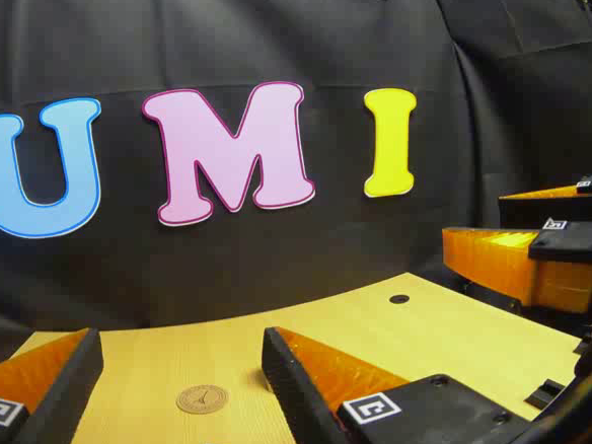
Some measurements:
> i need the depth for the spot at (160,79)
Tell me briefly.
Approximately 57 cm.
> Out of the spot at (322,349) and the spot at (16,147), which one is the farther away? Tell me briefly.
The spot at (16,147) is further away.
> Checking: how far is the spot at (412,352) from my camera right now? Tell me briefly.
The spot at (412,352) sits about 60 cm away.
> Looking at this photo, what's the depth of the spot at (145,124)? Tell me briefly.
Depth: 58 cm.
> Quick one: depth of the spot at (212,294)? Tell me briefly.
73 cm from the camera.
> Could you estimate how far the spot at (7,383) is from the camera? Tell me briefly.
It's about 6 cm away.
